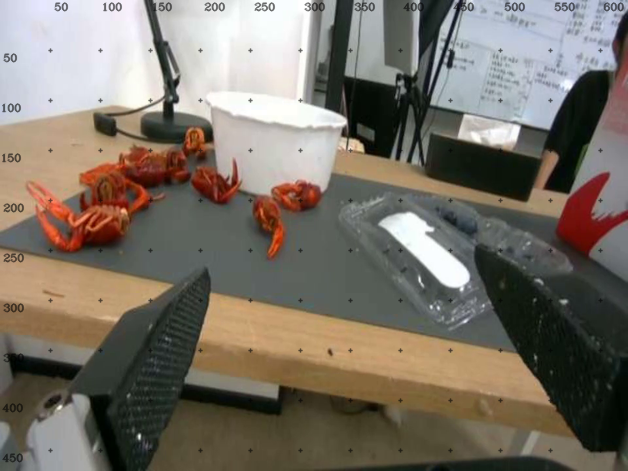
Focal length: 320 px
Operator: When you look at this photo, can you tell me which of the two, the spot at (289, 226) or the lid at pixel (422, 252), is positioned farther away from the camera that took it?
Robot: The spot at (289, 226).
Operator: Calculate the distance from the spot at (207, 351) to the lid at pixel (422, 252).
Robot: Roughly 23.1 cm.
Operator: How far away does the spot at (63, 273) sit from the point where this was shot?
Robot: Roughly 26.9 cm.
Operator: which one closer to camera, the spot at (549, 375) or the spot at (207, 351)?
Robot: The spot at (549, 375).
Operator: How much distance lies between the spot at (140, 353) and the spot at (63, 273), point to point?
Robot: Roughly 25.8 cm.
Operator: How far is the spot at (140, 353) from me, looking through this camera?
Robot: Roughly 7.6 cm.
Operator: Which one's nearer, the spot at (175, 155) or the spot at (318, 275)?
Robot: The spot at (318, 275).
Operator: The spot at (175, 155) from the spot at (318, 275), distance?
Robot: Roughly 29.1 cm.
